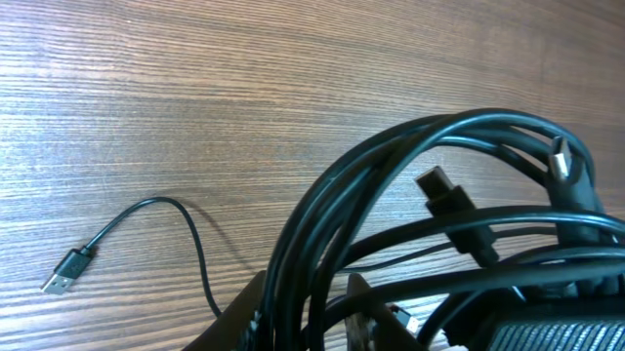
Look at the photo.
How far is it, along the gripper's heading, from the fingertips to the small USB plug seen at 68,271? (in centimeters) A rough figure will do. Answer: 8 centimeters
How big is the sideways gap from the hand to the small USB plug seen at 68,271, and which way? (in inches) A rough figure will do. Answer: 6 inches left
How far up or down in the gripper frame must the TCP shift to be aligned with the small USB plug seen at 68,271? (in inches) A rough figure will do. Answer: 3 inches down
